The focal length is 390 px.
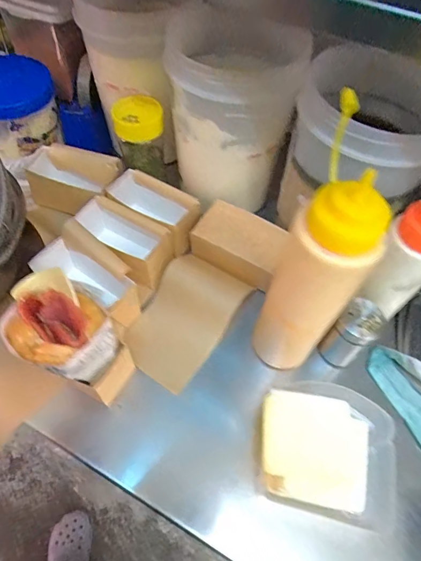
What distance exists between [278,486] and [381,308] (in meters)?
0.22

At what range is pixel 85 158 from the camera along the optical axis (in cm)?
54.5

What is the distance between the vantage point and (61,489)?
3.709 ft

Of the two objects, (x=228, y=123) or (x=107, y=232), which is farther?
(x=107, y=232)

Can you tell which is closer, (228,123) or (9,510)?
(228,123)

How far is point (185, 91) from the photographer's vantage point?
0.40 meters

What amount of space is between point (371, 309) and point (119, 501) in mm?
1047

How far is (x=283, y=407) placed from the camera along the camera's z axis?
1.283 feet

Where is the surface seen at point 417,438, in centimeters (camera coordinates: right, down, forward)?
(22.6, 17.2, 42.4)

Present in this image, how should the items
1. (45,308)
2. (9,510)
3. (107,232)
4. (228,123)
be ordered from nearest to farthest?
(45,308) < (228,123) < (107,232) < (9,510)

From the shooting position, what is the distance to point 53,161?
0.54 metres

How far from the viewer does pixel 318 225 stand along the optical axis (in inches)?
11.40

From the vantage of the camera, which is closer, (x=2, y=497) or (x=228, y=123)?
(x=228, y=123)

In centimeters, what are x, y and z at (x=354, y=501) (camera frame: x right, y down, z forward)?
(13.5, 20.6, 36.2)

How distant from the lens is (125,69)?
54.4 centimetres

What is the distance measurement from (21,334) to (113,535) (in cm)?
102.1

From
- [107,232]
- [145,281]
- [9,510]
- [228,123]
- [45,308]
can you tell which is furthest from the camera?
[9,510]

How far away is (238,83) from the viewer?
1.322ft

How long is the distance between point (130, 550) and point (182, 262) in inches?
39.59

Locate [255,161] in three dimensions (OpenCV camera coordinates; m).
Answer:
(0.056, -0.148, 0.484)

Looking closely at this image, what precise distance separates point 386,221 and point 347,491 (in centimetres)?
25.7

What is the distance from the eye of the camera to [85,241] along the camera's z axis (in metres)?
0.43

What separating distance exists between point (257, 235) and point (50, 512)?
108.2 cm
